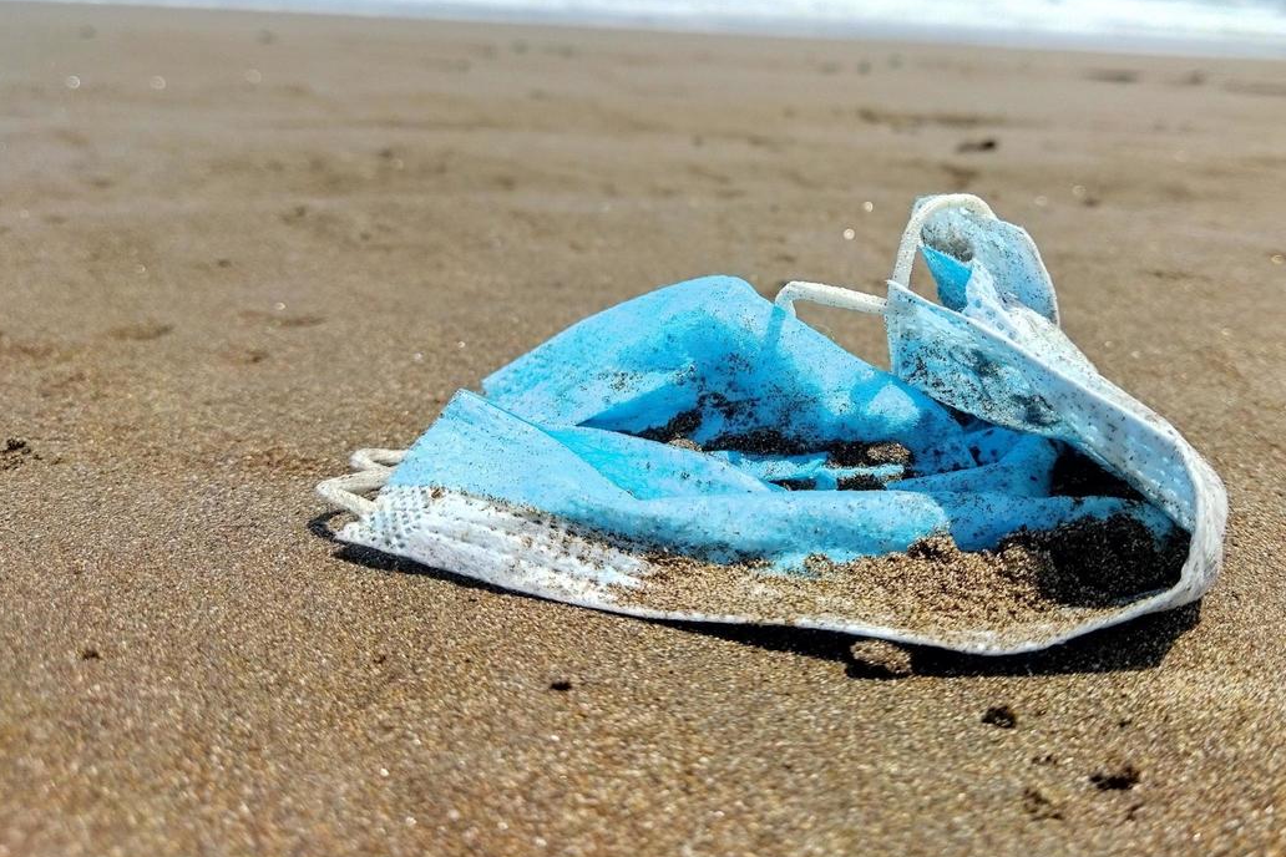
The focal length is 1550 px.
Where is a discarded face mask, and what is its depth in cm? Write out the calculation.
Location: (814, 462)
Endpoints: (318, 488), (1210, 468)
Size in pixels = sqrt((1210 - 318)**2 + (488 - 468)**2) = 892 px
Physical size ~ 16.3 cm
Distance from the camera = focal length * physical size / size in pixels = 1550 * 16.3 / 892 = 28.3 cm
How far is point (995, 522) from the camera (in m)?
0.279
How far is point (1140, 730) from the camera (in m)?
0.244
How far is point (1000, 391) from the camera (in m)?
0.283
